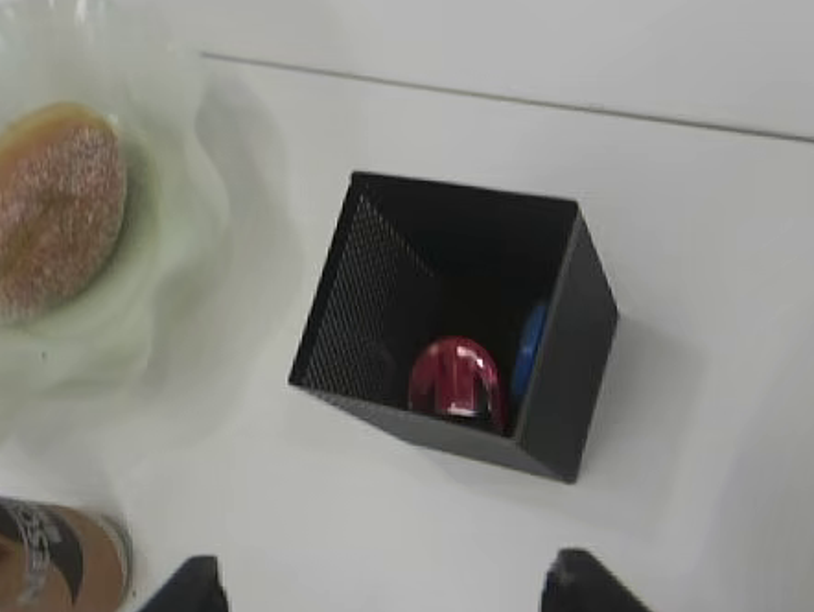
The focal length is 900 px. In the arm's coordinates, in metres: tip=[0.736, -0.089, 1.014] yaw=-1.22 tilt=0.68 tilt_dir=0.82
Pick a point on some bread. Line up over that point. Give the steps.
Bread: pixel (24, 235)
Where the gripper would land: (580, 554)
Offset right in the image ≈ -0.226 m
Offset up in the image ≈ 0.137 m
Image right, in the arm's axes = (cos(yaw), sin(yaw)) = (cos(-1.22), sin(-1.22)) = (0.344, -0.939)
Image up, in the arm's axes = (-sin(yaw), cos(yaw)) = (0.939, 0.344)
Move = offset right · image right + offset up · image up = -0.226 · (0.344, -0.939) + 0.137 · (0.939, 0.344) = (0.051, 0.259) m
Goal = tip + move = (0.736, -0.089) + (0.051, 0.259) = (0.787, 0.170) m
Distance to move = √(0.051² + 0.259²) = 0.264 m
Lined up before moving (within 0.02 m)? 0.264 ≥ 0.02, so no
